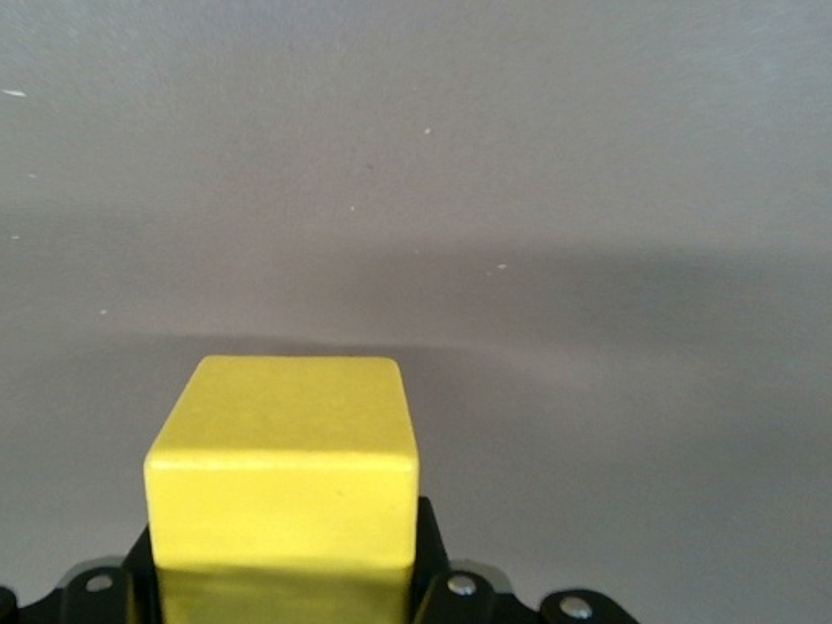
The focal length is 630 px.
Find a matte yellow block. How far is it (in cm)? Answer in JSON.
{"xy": [282, 458], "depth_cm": 10.9}
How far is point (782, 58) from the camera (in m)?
0.174
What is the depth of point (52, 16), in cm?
17.9
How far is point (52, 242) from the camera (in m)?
0.196
